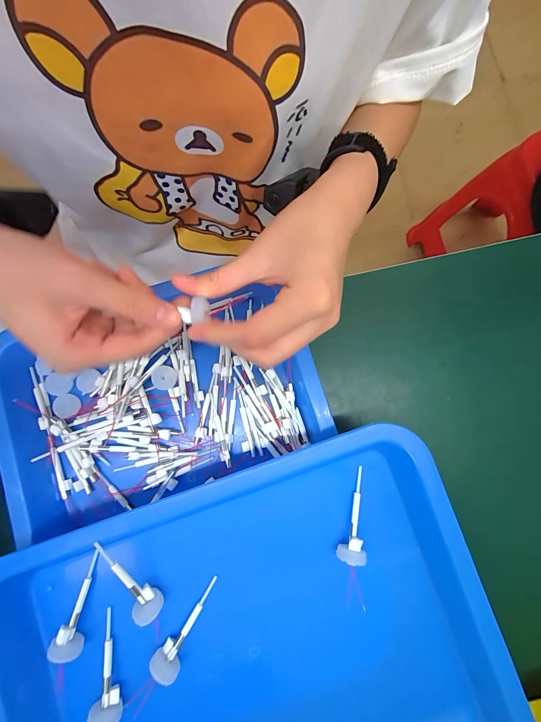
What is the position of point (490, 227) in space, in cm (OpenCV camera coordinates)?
(84.9, -51.6, 115.2)

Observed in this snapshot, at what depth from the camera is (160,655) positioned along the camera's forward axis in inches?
8.27

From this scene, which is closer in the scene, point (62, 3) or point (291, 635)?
point (62, 3)

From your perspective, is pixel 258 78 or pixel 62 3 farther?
pixel 258 78

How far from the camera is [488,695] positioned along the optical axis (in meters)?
0.20

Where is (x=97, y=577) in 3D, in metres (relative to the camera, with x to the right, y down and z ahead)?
(-0.129, 0.162, 0.223)

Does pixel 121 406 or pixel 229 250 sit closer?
pixel 121 406

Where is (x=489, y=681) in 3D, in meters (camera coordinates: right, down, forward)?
(0.148, 0.216, 0.202)

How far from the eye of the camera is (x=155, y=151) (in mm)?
239

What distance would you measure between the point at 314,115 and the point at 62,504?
37.6 centimetres

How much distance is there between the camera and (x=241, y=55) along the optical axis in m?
0.18

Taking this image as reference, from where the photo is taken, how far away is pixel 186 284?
18.1 cm

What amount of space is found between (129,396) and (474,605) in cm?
29.8

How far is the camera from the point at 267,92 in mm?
197

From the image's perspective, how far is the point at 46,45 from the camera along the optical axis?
0.16 meters

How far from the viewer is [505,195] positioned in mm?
735

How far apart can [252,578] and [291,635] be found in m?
0.05

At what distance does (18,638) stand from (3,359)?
0.20 meters

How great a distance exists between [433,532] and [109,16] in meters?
0.37

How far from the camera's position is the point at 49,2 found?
14.9cm

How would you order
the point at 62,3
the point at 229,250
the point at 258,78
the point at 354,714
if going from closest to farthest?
the point at 62,3 < the point at 258,78 < the point at 354,714 < the point at 229,250

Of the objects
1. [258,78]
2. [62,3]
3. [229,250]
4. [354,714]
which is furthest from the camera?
[229,250]

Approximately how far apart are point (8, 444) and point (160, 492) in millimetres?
124
